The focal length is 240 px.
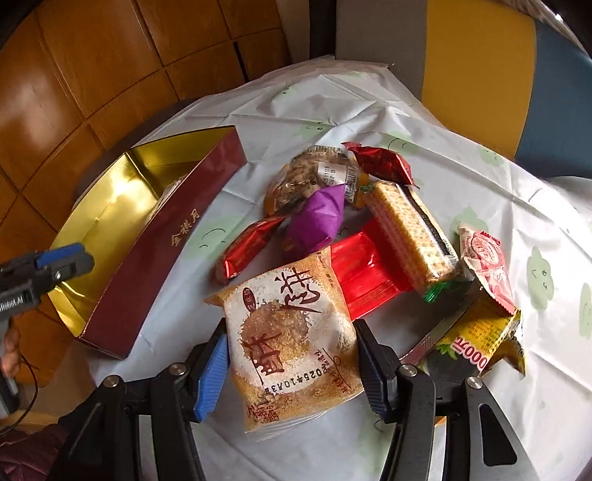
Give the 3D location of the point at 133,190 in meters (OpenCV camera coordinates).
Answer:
(-0.271, -0.091, 0.328)

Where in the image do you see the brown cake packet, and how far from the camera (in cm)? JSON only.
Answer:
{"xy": [290, 338], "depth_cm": 9.6}

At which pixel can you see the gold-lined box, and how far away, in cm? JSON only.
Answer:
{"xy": [166, 237], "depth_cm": 18.6}

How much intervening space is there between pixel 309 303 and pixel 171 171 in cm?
32.0

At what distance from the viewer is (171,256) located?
19.8 cm

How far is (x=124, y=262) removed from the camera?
0.14 metres

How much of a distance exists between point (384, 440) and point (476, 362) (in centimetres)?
7.1

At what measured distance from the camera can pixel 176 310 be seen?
0.17 meters

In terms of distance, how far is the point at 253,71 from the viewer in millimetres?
1021

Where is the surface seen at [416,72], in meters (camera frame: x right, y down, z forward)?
(0.404, -0.576, 0.579)

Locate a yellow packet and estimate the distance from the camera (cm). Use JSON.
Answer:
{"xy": [476, 338], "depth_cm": 9.9}

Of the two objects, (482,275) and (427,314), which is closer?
(482,275)

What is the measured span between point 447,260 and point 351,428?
0.12m

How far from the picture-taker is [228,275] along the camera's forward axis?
0.17 m

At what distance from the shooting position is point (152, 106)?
742mm

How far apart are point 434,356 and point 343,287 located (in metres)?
0.07

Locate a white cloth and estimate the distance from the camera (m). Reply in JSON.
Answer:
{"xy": [430, 152], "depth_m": 0.235}

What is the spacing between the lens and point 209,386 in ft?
0.23

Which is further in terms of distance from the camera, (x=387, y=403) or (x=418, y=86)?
(x=418, y=86)

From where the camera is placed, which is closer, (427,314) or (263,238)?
(427,314)

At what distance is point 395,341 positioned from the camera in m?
0.13
